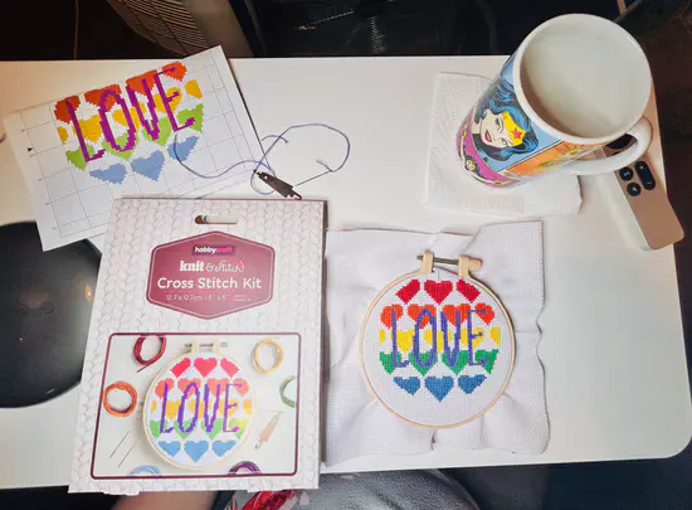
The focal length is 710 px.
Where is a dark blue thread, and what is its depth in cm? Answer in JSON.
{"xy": [267, 154], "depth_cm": 61.2}
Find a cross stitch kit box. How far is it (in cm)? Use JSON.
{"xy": [204, 348], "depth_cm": 55.4}
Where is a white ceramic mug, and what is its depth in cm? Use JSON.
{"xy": [560, 105], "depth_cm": 51.7}
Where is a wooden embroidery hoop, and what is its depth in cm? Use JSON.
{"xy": [463, 275], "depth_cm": 57.3}
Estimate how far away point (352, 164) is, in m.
0.61
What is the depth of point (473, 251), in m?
0.59
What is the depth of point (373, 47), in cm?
82.5
